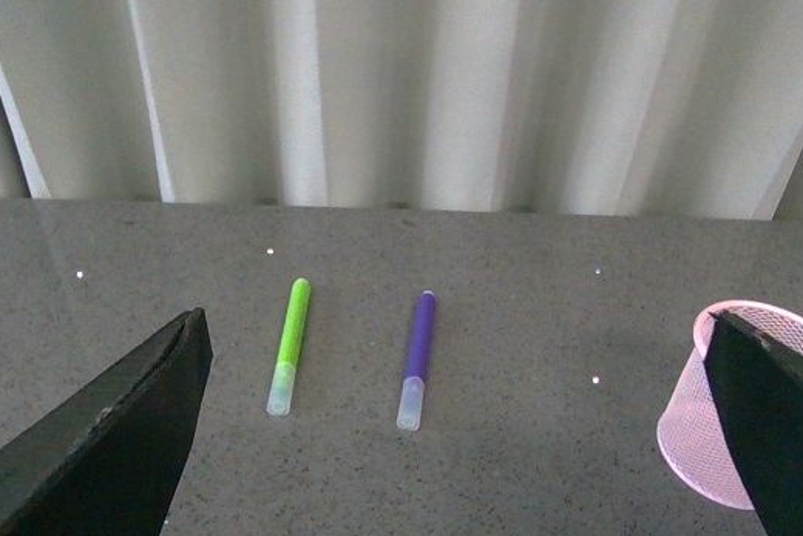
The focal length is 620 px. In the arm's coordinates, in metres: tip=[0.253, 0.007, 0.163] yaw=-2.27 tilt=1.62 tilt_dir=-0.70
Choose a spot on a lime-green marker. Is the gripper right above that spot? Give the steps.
Lime-green marker: at (281, 390)
Where the gripper would land: below the picture
Error right in the picture ≈ -0.084 m
Error up in the picture ≈ 0.252 m
Picture right, in the arm's axes = (cos(yaw), sin(yaw)) = (cos(-2.27), sin(-2.27)) = (-0.644, -0.765)
Picture up, in the arm's axes = (-sin(yaw), cos(yaw)) = (0.765, -0.644)
Move = error right × picture right + error up × picture up = -0.084 × (-0.644, -0.765) + 0.252 × (0.765, -0.644) = (0.247, -0.098) m
Goal = tip + move = (0.253, 0.007) + (0.247, -0.098) = (0.500, -0.091) m
Length of the move = √(0.247² + (-0.098)²) = 0.266 m
Lined up (within 0.02 m)? 0.266 ≥ 0.02, so no
